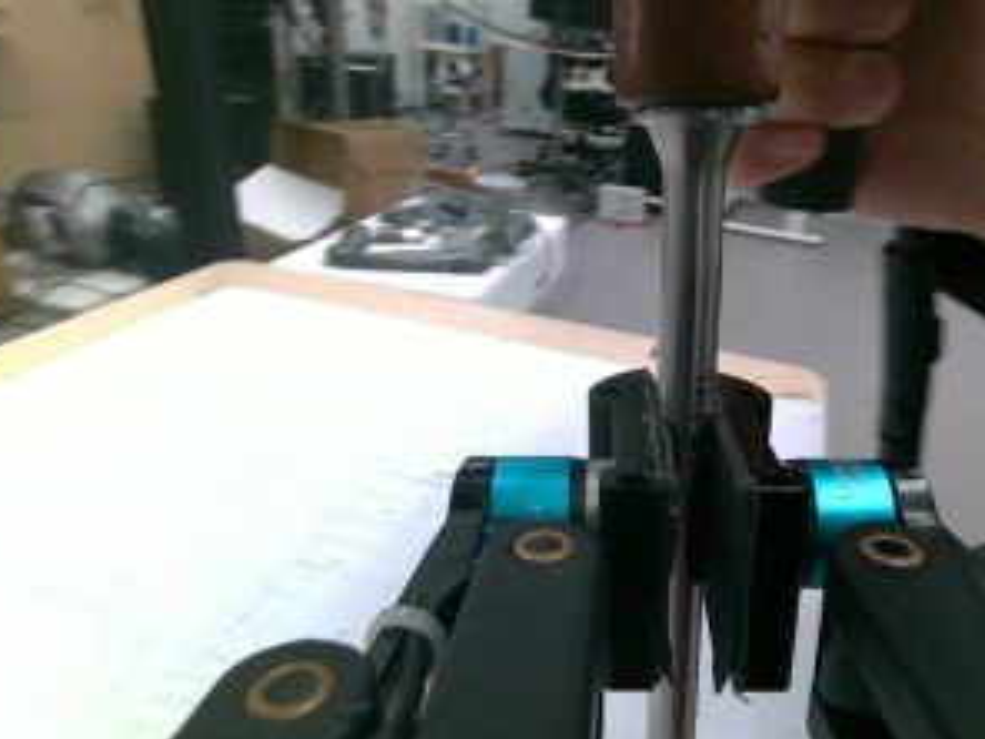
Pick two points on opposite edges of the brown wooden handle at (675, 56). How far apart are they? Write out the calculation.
Physical size ≈ 1.9 cm
Endpoints: (613, 56), (780, 56)
Apparent size = 780 - 613 = 167 px
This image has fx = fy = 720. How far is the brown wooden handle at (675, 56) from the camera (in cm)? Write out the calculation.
Depth = focal length × physical size / apparent size = 720 × 1.9 / 167 = 8.2 cm
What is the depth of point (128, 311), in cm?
57.2
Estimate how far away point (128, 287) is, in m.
2.049
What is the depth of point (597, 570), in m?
0.069
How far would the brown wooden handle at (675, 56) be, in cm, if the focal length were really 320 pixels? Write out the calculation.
Depth = focal length × physical size / apparent size = 320 × 1.9 / 167 = 3.6 cm
